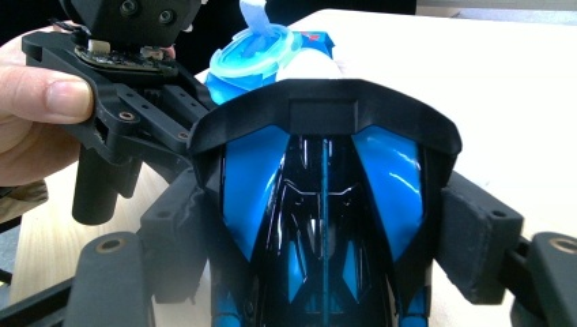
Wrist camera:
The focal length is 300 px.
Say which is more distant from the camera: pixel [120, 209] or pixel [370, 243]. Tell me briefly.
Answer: Looks like pixel [120, 209].
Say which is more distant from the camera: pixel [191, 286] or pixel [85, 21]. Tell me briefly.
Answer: Looks like pixel [85, 21].
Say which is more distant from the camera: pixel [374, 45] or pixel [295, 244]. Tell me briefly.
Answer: Looks like pixel [374, 45].
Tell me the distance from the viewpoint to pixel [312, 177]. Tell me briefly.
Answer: 7.3 centimetres or so.
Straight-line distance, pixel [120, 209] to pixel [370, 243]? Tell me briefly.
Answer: About 30.8 centimetres apart.
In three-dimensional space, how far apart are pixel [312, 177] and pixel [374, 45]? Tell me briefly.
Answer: About 40.9 centimetres.
